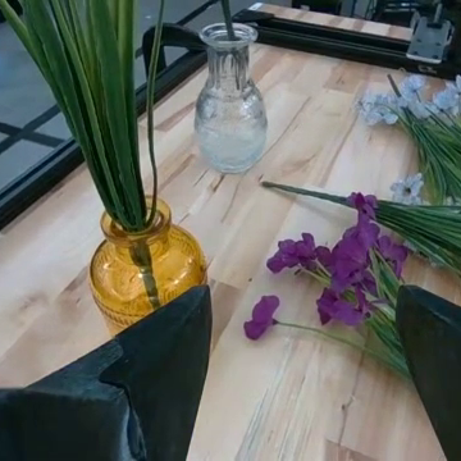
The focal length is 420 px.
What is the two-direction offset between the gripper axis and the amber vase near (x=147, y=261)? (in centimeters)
left: 6.9 centimeters; down: 2.8 centimeters
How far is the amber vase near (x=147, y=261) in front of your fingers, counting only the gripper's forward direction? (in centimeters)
9.2 centimeters
